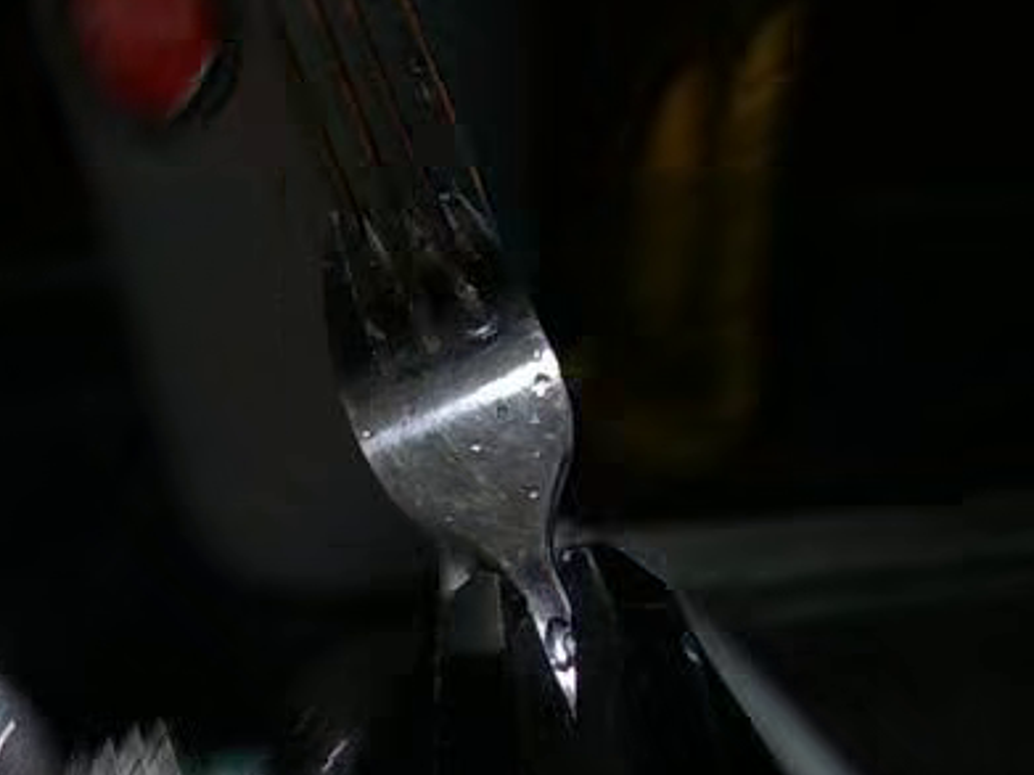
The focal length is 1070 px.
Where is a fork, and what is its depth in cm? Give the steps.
Position in the image: (450, 384)
Endpoints: (340, 375), (527, 301)
Size in pixels = sqrt((527 - 340)^2 + (375 - 301)^2) = 201 px
Physical size ≈ 2.1 cm
Distance from the camera = focal length * physical size / size in pixels = 1070 * 2.1 / 201 = 11.2 cm
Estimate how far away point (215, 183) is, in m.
0.24
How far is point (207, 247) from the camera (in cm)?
24.8
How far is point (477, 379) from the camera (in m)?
0.11
